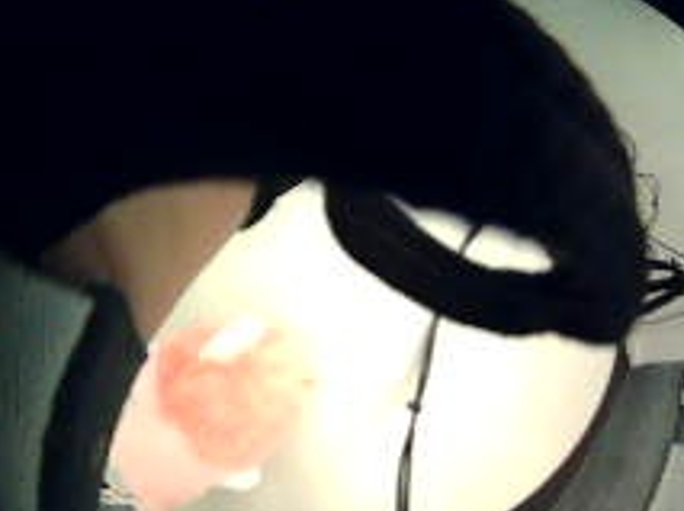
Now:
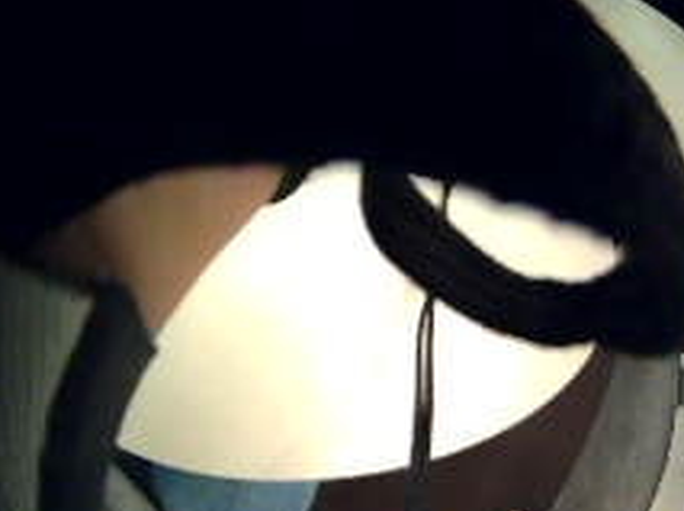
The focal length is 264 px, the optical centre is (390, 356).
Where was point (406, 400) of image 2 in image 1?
out of view
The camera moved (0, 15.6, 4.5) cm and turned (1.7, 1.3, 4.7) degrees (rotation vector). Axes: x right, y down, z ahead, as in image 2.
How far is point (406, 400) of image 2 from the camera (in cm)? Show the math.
Match in image 1: out of view, so can't triangulate
Estimated depth ≈ 18.0 cm
